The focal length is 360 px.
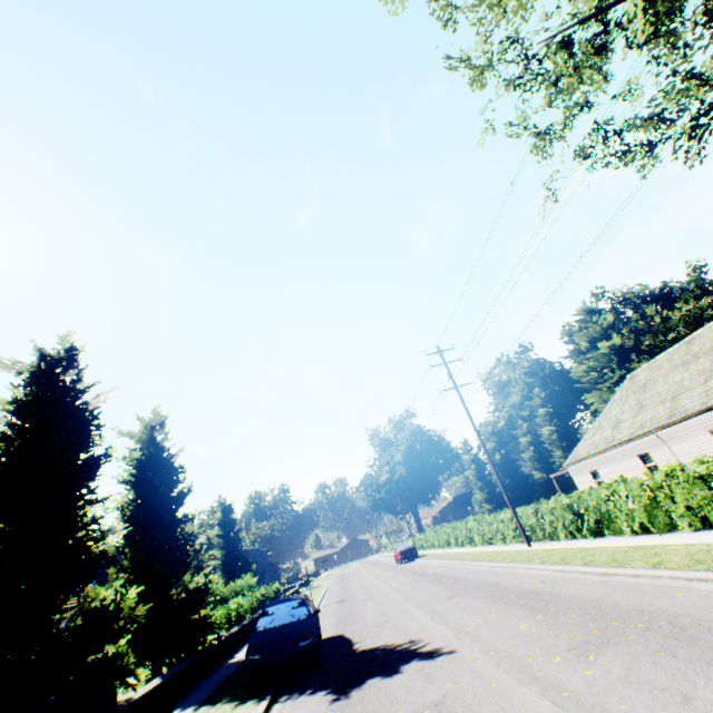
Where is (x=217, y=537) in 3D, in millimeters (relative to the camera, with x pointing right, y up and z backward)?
(-21204, -27676, -54500)

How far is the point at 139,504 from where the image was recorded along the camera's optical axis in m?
14.4

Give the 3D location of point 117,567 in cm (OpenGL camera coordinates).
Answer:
(-893, -789, -1333)

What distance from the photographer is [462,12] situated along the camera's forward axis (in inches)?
497

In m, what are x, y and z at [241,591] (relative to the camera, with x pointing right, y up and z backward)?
(-8.88, -18.07, -27.47)

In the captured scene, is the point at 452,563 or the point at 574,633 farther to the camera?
the point at 452,563

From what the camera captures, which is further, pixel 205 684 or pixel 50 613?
pixel 205 684

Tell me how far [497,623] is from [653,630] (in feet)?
11.7

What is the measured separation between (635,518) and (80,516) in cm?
1662

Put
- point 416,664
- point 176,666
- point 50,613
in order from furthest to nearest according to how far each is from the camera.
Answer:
point 176,666 > point 50,613 > point 416,664

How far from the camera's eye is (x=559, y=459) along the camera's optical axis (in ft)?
176

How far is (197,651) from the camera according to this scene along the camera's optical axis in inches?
499

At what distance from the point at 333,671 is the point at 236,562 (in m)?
53.0

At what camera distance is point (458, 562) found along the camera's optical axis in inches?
837

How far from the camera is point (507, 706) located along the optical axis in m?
4.73

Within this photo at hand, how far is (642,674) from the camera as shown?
446cm

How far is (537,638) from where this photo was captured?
659cm

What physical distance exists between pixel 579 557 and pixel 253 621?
58.5 feet

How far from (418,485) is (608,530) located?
5401 centimetres

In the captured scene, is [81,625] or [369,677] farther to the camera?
[81,625]

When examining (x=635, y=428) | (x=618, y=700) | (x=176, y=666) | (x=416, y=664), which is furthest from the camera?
(x=635, y=428)

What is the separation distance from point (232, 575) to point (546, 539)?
4841cm

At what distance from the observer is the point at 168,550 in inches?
578
